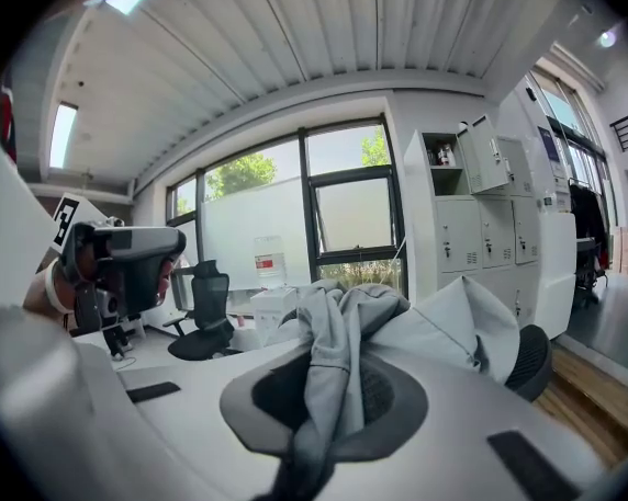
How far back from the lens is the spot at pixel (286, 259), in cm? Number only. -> 198.9
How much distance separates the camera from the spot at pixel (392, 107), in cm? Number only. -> 129.7
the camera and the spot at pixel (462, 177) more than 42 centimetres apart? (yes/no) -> Yes
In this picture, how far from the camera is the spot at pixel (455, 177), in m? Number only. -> 0.905
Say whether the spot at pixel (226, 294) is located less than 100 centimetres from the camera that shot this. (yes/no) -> No
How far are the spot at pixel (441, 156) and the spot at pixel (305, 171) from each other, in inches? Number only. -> 54.4
